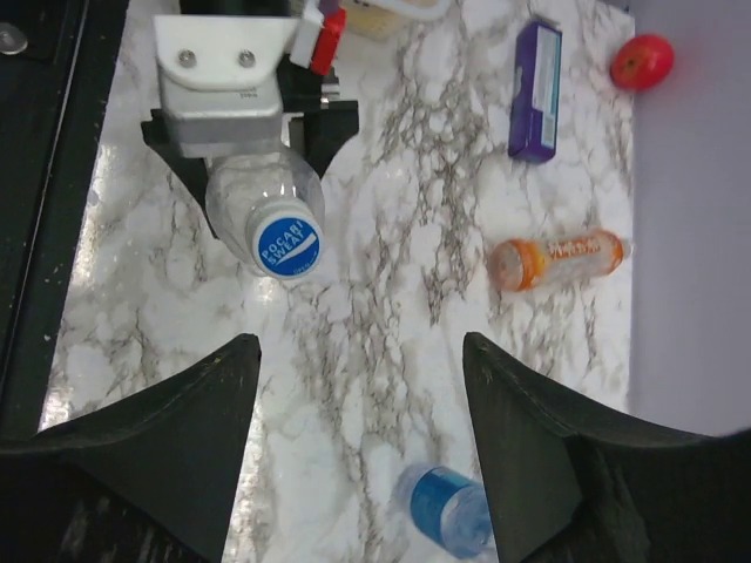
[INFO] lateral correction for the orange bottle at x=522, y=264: Right
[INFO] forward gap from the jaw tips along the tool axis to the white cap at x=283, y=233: 51 mm
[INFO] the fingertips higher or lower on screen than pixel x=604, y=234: Lower
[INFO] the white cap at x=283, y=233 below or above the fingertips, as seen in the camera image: Above
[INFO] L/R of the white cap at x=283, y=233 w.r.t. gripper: Left
